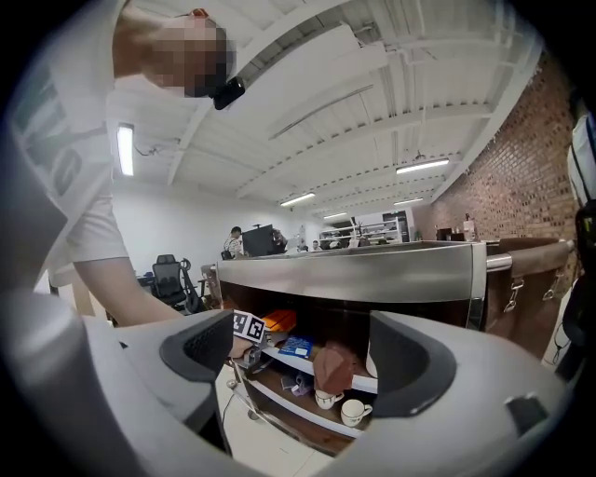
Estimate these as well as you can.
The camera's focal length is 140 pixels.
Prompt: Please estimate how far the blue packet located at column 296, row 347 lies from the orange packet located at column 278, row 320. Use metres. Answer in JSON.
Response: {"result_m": 0.11}

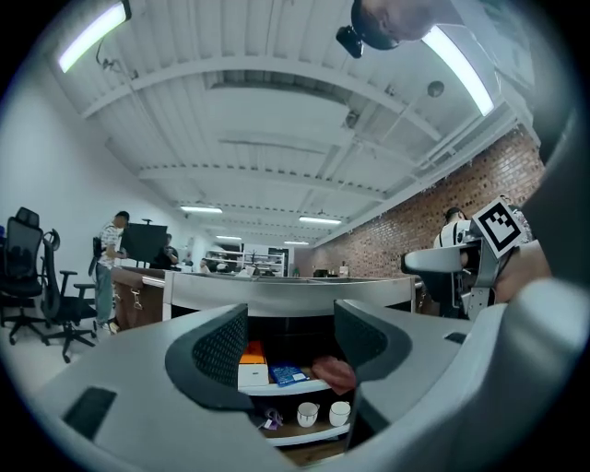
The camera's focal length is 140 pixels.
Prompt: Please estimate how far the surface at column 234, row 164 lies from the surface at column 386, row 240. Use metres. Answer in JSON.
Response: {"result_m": 3.63}

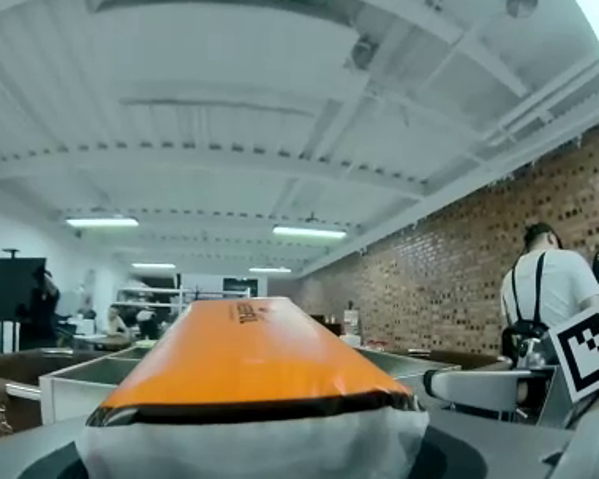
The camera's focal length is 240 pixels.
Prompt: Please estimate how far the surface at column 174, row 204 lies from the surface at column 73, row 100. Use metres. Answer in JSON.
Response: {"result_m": 2.28}

